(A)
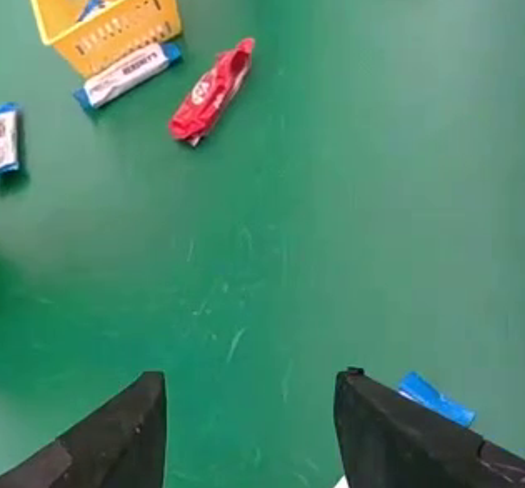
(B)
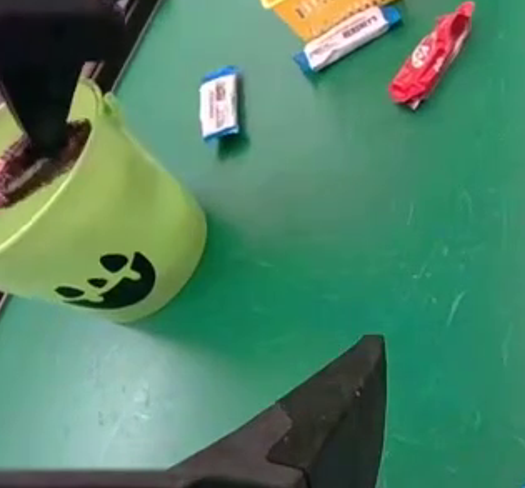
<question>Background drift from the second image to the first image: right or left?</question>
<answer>left</answer>
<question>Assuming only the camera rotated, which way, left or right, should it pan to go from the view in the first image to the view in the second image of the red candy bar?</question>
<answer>left</answer>
